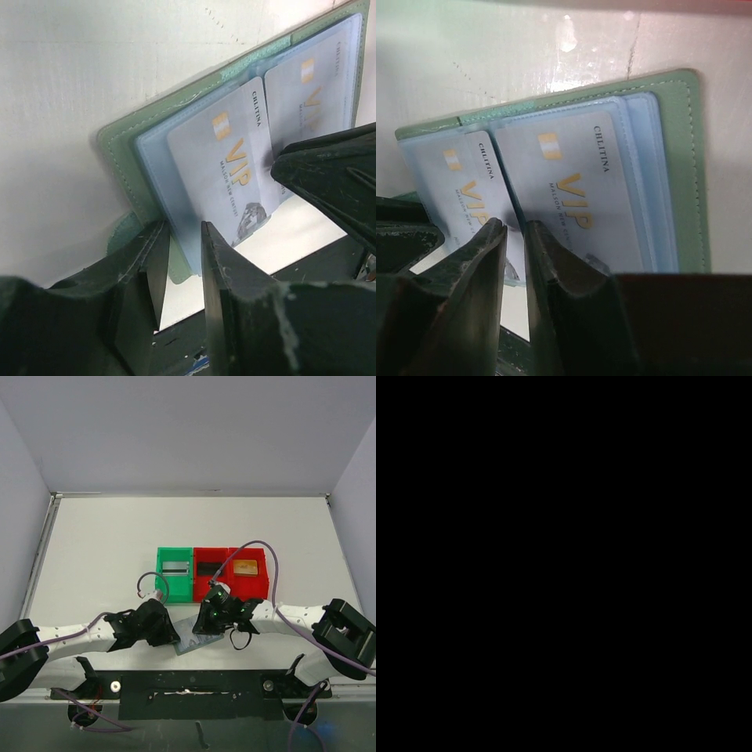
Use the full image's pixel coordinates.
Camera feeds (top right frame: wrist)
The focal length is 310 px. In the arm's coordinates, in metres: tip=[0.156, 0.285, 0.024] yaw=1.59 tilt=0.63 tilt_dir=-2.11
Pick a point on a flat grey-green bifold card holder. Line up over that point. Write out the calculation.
Flat grey-green bifold card holder: pixel (685, 173)
Where the gripper would land: (521, 218)
Offset right in the picture ≈ 0.064 m
Offset up in the picture ≈ 0.040 m
Picture right, in the arm's axes = (cos(yaw), sin(yaw)) = (cos(1.59), sin(1.59)) = (-0.019, 1.000)
Picture up, in the arm's axes = (-sin(yaw), cos(yaw)) = (-1.000, -0.019)
Move = offset right × picture right + offset up × picture up = 0.064 × (-0.019, 1.000) + 0.040 × (-1.000, -0.019) = (-0.041, 0.063) m
Target = tip + move = (0.156, 0.285) + (-0.041, 0.063) = (0.115, 0.348) m
Length of the move = √((-0.041)² + 0.063²) = 0.075 m
Lined up before the move (within 0.02 m)? 0.075 ≥ 0.02, so no
